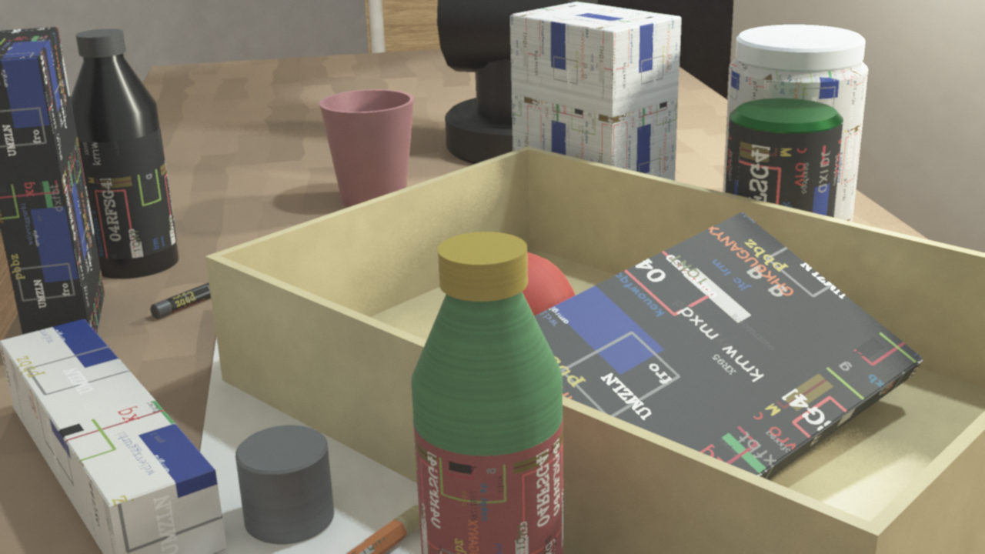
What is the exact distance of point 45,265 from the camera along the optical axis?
2.130 ft

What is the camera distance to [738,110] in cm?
67.9

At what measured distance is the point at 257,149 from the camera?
41.89 inches

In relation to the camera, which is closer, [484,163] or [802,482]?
[802,482]

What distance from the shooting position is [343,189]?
90.0cm

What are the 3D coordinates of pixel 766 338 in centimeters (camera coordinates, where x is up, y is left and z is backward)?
(-3.0, -13.5, -56.1)

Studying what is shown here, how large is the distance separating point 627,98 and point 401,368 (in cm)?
29.9

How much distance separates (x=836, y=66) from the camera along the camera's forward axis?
70.3cm

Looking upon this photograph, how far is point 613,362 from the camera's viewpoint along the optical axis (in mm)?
531

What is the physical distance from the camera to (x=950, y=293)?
59.5 cm

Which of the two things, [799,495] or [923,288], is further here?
[923,288]

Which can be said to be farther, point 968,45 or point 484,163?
point 968,45

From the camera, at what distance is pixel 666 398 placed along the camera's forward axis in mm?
521

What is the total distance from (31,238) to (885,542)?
485mm

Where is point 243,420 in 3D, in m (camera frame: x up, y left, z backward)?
(-0.075, 0.130, -0.595)

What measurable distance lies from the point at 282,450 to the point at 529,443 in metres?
0.15

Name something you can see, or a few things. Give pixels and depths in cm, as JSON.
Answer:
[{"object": "book", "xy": [726, 348], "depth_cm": 55.0}, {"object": "bottle", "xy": [122, 161], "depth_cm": 75.1}]

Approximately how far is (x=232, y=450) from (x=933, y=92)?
0.76 metres
